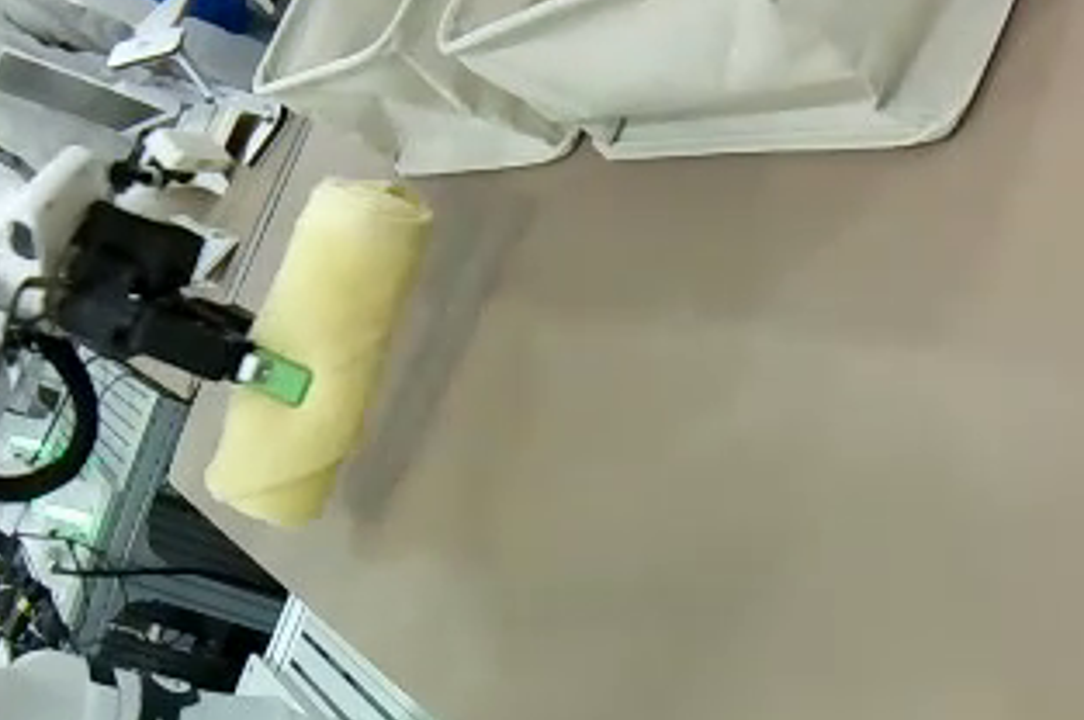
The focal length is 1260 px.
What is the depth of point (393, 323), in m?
0.767
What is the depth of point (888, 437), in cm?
45.5
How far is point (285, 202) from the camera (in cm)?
117.3
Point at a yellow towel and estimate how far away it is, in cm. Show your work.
Position in the image: (341, 292)
Opposite edges: (257, 517), (377, 185)
Span in pixels = √((377 - 257)² + (517 - 185)²) = 353 px
True span ≈ 22.1 cm
Depth = focal length · true span / span in pixels = 1260 · 22.1 / 353 = 78.9 cm
